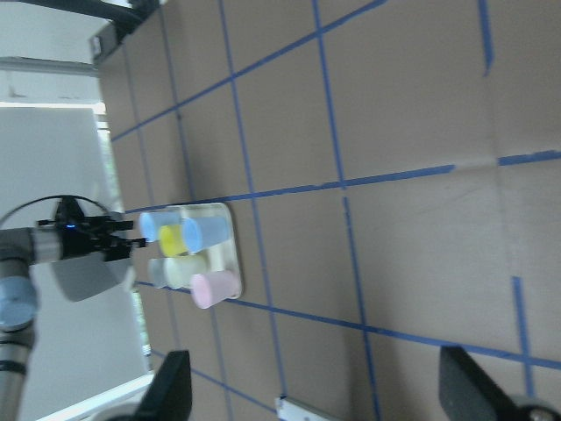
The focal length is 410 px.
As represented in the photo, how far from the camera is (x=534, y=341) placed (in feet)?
1.566

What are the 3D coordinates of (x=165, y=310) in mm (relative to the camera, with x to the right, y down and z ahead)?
(-358, 307, 1249)

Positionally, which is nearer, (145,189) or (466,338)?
(466,338)

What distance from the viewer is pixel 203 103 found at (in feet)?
2.996

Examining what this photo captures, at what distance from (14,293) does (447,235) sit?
2.227ft

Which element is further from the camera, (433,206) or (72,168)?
(72,168)

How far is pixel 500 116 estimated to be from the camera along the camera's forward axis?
46.8 cm

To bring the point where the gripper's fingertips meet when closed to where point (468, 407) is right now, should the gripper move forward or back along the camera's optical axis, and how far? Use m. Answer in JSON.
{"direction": "back", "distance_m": 0.037}

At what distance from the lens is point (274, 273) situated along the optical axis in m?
0.822

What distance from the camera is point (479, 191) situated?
49.9 centimetres

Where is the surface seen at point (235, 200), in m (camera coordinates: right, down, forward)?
(-0.102, -0.022, 0.883)

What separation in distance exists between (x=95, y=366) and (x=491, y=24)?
2.623m

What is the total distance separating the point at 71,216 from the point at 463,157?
0.711m

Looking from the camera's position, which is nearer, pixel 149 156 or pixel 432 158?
pixel 432 158

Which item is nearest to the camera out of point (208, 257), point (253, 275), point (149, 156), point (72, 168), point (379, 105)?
point (379, 105)

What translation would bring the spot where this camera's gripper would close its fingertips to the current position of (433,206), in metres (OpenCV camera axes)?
(0.191, -0.063, 0.386)

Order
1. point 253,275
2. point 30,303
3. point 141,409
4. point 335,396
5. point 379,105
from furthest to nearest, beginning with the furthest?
point 253,275 → point 335,396 → point 30,303 → point 379,105 → point 141,409

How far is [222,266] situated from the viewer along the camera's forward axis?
3.149 ft

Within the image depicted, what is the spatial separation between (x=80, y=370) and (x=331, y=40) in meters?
2.438

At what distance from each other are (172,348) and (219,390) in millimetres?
259

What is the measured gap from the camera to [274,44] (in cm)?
72.1

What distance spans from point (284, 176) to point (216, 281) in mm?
295

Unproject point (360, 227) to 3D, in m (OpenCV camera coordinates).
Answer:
(0.123, 0.027, 0.642)

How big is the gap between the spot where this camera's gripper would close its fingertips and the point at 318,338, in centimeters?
62.4

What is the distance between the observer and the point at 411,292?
59.2 cm

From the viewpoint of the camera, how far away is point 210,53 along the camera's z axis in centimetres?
86.4

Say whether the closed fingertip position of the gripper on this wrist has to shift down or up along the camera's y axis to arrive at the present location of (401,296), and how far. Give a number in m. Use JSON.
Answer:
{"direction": "down", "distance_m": 0.070}
